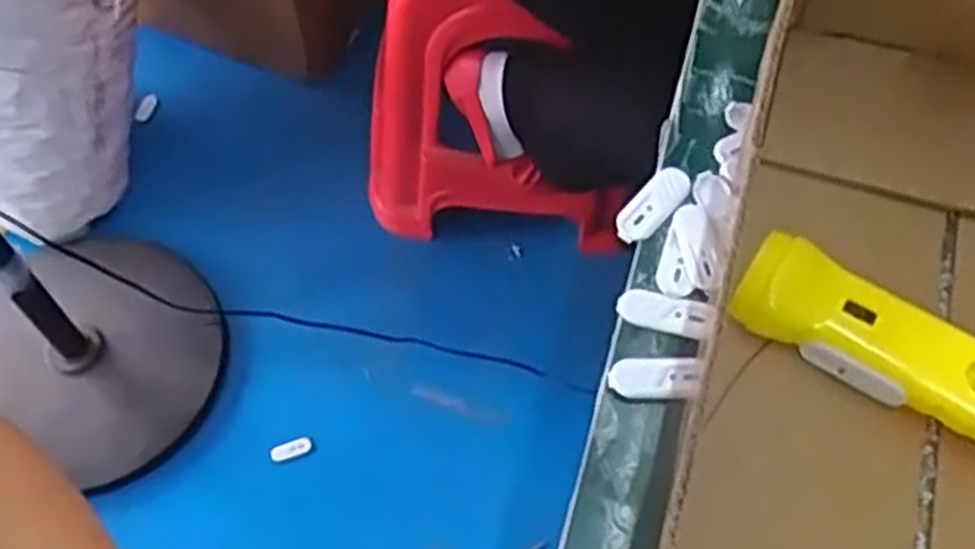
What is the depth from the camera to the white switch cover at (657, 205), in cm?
49.2
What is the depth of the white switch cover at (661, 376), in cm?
44.3
